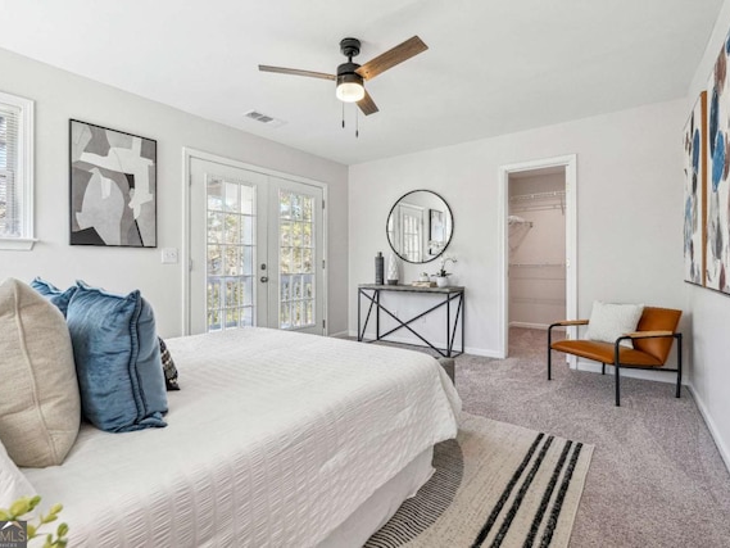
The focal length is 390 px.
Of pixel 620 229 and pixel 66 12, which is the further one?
pixel 620 229

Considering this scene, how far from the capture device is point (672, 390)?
10.7 feet

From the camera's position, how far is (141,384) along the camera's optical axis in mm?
1161

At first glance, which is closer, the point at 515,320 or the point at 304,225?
the point at 304,225

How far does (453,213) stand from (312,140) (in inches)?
73.3

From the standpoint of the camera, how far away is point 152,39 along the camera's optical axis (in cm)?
247

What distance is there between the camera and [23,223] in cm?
263

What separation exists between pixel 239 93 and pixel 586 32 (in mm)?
2550

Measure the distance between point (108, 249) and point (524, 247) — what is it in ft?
19.8

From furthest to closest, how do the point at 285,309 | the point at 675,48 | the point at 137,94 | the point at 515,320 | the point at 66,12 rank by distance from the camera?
the point at 515,320 → the point at 285,309 → the point at 137,94 → the point at 675,48 → the point at 66,12

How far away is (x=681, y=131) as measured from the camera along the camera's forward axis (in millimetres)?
3430

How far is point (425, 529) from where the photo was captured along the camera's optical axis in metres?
1.59

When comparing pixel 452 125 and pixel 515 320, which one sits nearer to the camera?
pixel 452 125

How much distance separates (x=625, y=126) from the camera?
3676mm

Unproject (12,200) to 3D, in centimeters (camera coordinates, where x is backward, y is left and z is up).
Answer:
(-260, 241, 50)

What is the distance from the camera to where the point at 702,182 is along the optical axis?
259 centimetres

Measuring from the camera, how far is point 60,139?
2.79 m

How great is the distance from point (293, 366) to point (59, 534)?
141cm

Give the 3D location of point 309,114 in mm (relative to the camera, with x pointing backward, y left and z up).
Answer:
(-3689, 528, 1513)

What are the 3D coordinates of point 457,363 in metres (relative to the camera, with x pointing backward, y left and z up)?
(-4.18, -0.98, -0.96)

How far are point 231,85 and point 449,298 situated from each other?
309 cm

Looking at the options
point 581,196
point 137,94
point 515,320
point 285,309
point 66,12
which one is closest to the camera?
point 66,12

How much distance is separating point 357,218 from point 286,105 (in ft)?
7.30
